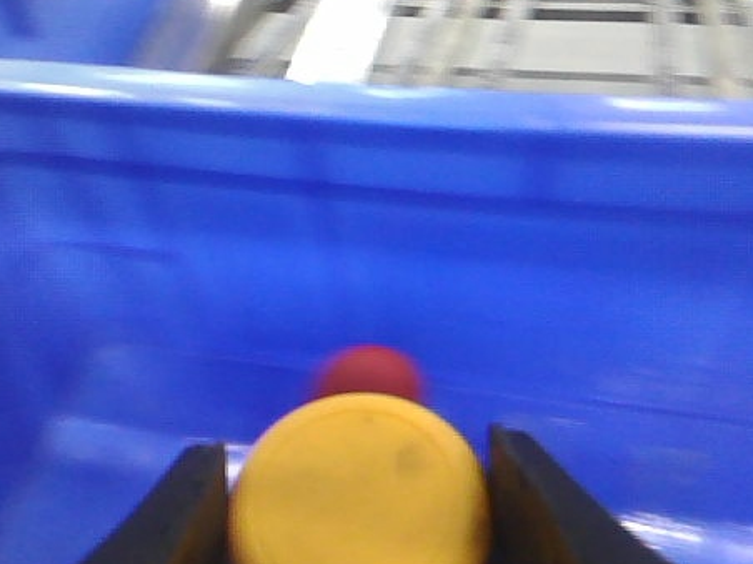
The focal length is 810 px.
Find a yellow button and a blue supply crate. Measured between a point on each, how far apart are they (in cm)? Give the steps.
Yellow button: pixel (359, 523), depth ~ 10.0 cm
Blue supply crate: pixel (85, 270), depth ~ 33.1 cm
Gap across the image ~ 11.4 cm
Depth gap = 33.1 - 10.0 = 23.1 cm
Total distance = sqrt(gap across the image**2 + depth gap**2) = sqrt(11.4**2 + 23.1**2) = 25.8 cm
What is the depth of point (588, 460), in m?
0.32
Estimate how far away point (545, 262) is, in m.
0.26
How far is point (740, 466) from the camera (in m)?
0.30
